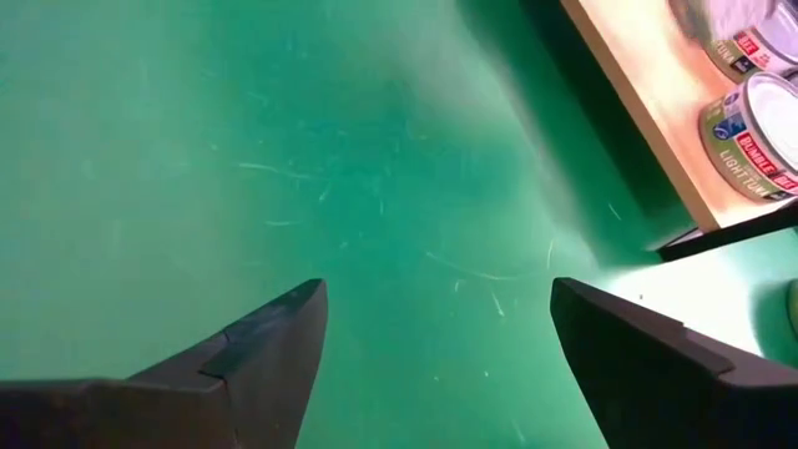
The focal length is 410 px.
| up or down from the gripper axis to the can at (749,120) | up |
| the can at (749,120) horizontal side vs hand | right |
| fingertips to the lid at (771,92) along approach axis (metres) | 0.187 |
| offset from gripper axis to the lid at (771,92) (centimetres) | 23.4 right and 4.4 up |
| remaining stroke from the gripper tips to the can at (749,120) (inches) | 6.4 |
